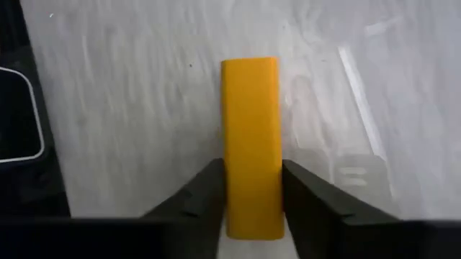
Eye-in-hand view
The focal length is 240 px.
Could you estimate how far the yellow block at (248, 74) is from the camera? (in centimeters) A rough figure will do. 9 cm.
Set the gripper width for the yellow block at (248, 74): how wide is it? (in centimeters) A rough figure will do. I'd say 2 cm.
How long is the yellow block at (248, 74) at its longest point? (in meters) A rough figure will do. 0.07 m, roughly.
